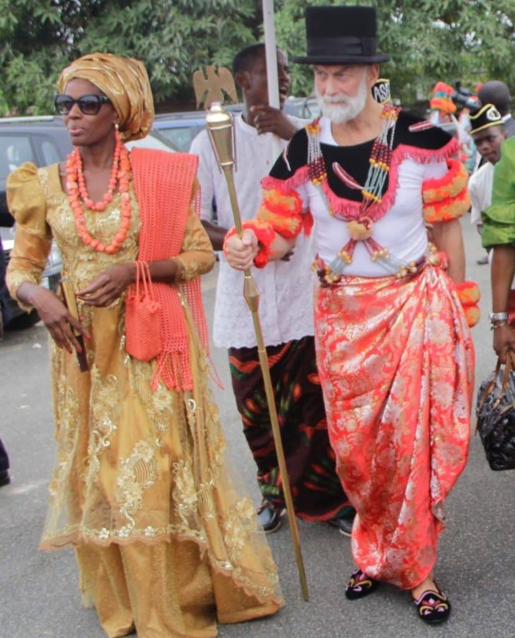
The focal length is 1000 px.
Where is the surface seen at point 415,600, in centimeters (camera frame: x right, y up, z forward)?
(57, -101, 358)

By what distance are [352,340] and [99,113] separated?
1.16 metres

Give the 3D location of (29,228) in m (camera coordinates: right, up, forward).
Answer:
(-0.78, 0.31, 3.39)

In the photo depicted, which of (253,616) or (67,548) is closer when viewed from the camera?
(253,616)

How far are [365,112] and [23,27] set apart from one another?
1379cm

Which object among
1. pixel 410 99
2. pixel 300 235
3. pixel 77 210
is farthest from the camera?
pixel 410 99

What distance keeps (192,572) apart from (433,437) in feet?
3.20

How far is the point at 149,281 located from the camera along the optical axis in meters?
3.32

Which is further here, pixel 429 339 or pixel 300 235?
pixel 300 235

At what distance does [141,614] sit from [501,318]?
164 cm

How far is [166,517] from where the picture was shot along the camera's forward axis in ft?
10.9

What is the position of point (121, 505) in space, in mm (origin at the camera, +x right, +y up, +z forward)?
(-450, -615, 3285)

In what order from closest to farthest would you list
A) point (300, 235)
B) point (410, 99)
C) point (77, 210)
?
point (77, 210)
point (300, 235)
point (410, 99)

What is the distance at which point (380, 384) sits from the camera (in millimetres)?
3484

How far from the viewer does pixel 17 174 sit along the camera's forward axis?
3.37 meters

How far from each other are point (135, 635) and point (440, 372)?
142 centimetres

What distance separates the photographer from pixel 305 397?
4258 millimetres

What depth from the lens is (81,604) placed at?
385 cm

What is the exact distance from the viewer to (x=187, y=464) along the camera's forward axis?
338 cm

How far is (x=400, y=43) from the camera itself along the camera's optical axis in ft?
56.4

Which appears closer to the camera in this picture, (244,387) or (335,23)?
(335,23)

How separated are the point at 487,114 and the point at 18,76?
41.2 ft

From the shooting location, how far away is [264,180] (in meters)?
3.63
